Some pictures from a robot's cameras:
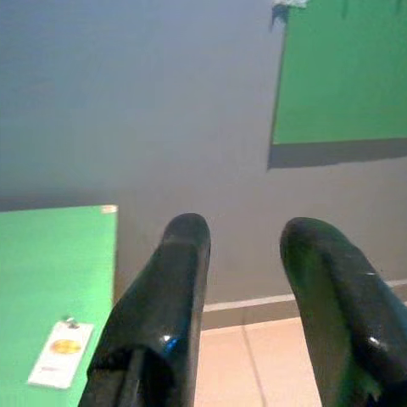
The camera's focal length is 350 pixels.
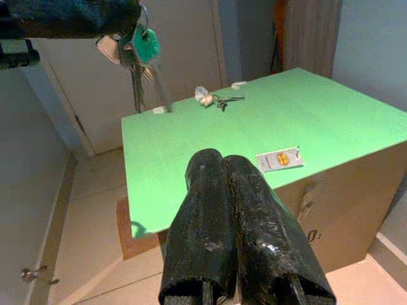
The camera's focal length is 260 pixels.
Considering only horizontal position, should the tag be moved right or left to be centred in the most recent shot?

left

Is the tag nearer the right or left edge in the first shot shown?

left

